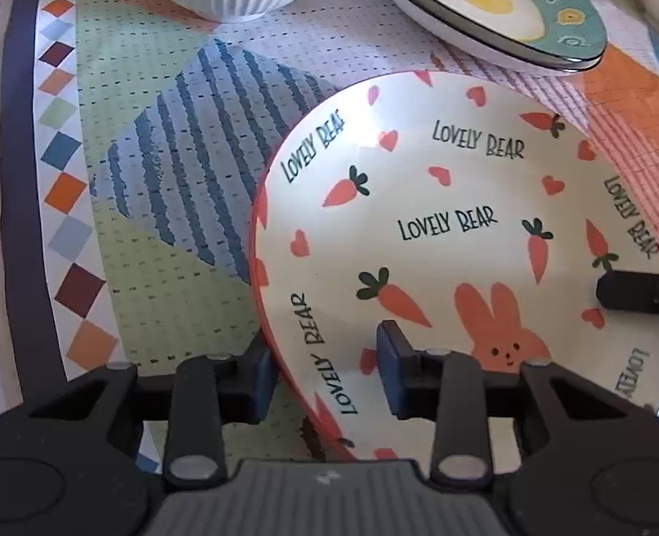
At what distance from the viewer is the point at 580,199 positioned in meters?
0.207

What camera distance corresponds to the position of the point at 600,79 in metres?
0.307

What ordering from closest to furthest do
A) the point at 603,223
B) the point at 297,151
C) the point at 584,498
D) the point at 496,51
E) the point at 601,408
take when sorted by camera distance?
the point at 584,498, the point at 601,408, the point at 297,151, the point at 603,223, the point at 496,51

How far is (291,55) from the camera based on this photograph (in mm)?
239

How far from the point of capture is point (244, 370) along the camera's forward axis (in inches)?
4.21

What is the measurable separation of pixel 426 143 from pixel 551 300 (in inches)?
3.67

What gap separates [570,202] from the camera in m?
0.208

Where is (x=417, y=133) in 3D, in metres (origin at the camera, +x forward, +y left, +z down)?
(0.203, -0.041, -0.062)

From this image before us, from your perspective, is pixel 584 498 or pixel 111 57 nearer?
pixel 584 498

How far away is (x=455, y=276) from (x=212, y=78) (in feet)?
0.515

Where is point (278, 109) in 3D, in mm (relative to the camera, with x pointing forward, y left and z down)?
(221, 26, -79)

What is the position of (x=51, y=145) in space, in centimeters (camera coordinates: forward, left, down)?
(18.3, 13.2, -5.5)

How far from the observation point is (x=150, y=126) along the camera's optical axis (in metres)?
0.199

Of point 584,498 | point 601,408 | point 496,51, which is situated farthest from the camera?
point 496,51

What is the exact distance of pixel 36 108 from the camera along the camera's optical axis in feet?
0.617

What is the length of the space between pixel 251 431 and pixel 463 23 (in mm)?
232

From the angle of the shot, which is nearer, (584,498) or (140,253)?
(584,498)

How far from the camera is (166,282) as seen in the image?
0.569ft

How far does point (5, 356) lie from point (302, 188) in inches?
5.40

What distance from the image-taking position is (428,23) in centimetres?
24.2

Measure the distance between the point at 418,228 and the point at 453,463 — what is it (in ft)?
0.455

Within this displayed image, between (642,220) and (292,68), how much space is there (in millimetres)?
202

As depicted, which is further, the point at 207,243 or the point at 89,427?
the point at 207,243
